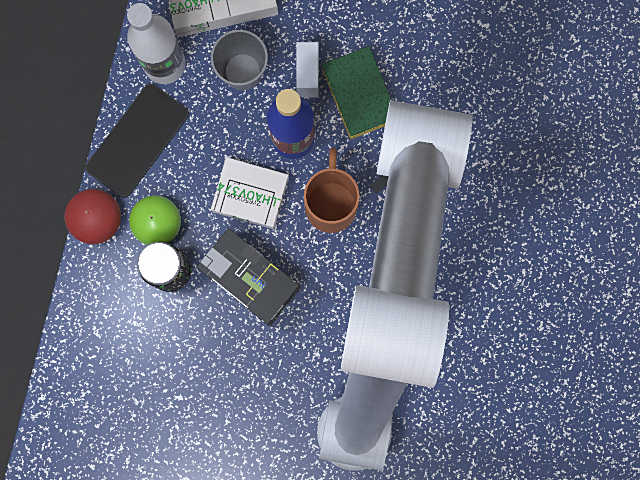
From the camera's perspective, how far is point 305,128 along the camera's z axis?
152.1 centimetres

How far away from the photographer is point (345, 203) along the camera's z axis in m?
1.66

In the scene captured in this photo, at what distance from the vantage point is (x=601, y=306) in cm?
164.4

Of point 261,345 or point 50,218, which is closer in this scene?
point 261,345

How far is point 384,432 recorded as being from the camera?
150.0 centimetres

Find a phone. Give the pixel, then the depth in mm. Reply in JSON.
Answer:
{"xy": [137, 140], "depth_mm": 1663}

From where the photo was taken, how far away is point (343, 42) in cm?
168.5

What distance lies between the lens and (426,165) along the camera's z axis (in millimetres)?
1132

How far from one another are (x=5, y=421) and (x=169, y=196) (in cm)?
110.3

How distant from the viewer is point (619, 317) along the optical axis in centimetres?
164.2

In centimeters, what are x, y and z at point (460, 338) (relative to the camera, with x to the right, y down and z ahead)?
(19.4, 13.6, 163.9)

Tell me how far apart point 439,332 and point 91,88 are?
5.856 feet

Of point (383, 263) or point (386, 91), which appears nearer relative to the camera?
point (383, 263)

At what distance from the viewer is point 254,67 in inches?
66.05

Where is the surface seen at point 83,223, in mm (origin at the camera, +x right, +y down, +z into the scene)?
(-316, -22, 1590)

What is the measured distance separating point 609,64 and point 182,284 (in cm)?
67.4

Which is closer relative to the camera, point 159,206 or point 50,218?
point 159,206

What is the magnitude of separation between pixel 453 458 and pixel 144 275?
0.49m

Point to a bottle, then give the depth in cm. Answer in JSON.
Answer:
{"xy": [155, 45], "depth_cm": 152.0}
